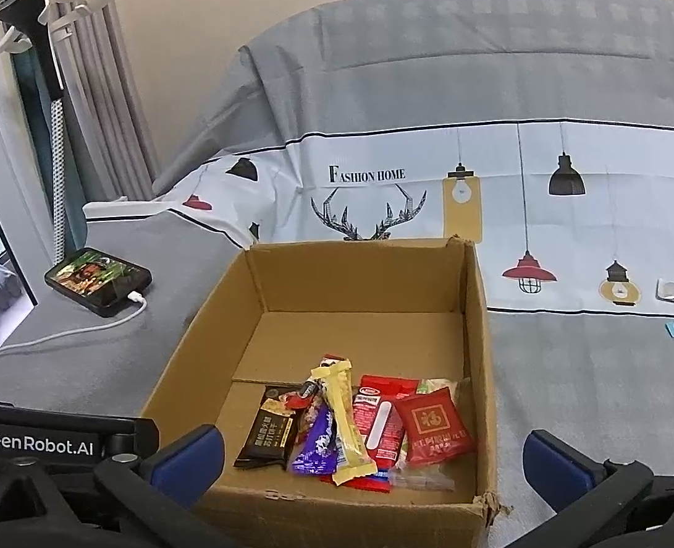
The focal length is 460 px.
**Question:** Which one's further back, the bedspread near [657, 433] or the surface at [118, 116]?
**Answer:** The surface at [118, 116]

